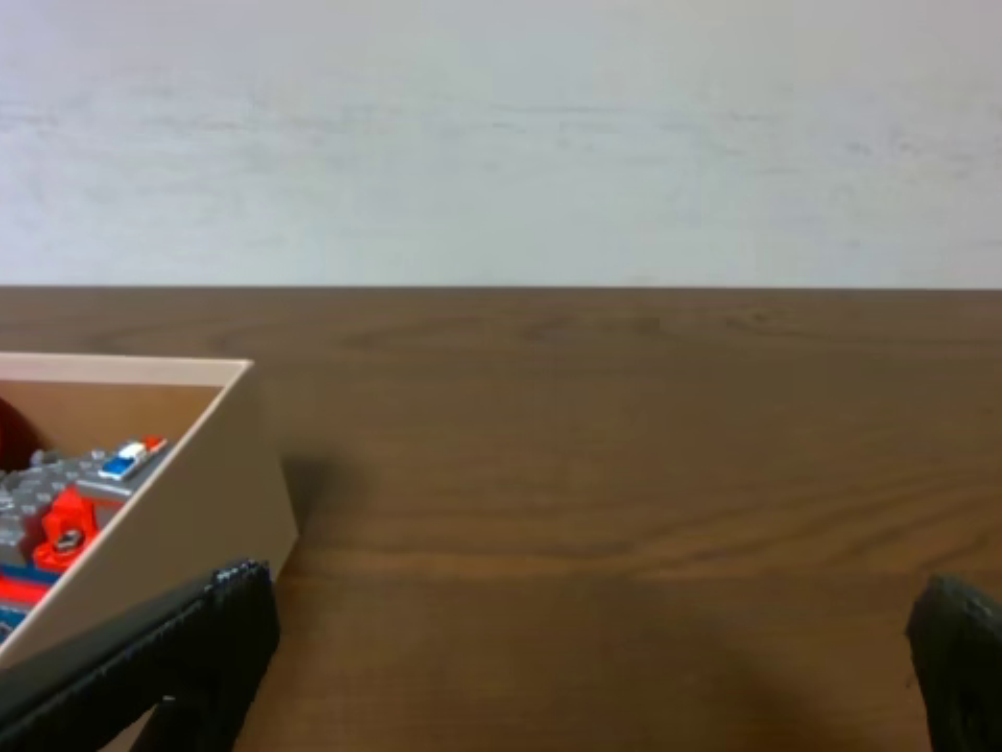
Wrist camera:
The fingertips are 7 in off the tabletop.
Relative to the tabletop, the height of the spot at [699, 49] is 8 in.
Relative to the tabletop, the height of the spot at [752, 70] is 7 in.
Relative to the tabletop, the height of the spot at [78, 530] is 3 in.
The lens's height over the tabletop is 10 in.
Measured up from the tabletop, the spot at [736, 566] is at 0 in.
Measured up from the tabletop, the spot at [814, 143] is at 5 in.
